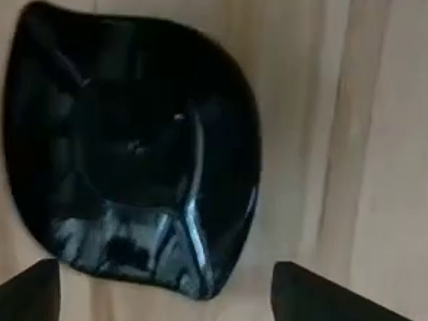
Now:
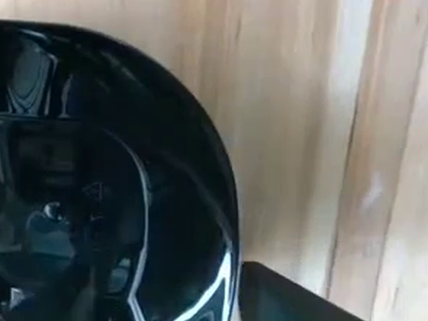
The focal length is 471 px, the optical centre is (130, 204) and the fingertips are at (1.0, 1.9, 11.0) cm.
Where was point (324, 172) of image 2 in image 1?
[320, 109]
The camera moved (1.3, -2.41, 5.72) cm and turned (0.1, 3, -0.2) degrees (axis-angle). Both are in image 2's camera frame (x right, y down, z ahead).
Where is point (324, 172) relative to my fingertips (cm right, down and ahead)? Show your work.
Same point in image 1: (320, 109)
Lens distortion: small
Corrected for the turn = (320, 109) rotated by (-0.1, -3, 0.2) degrees = (292, 112)
Shift in y = 112 - 172 = -60 px
Pixels from centre = 112 - 204 = -92 px
Depth = (focal length · move down - pixels from centre · move ahead) / shift = (471 · (-2.41) - (-92) · 5.72) / (-60) = (-1135.11 - (-526.24)) / (-60) = -608.87 / (-60) = 10.1 cm
Right of the camera = (x - centre x) · depth / focal length = (324 - 130) · 10.1 / 471 = 4.2 cm
Down from the camera = (y - centre y) · depth / focal length = (172 - 204) · 10.1 / 471 = -0.7 cm
From the fingertips = (right, down, depth) - fingertips = (4.2, -0.7, 10.1) - (1.0, 1.9, 11.0) = (3.2, -2.6, -0.9) cm
Would closing now pinch that exact spot? no
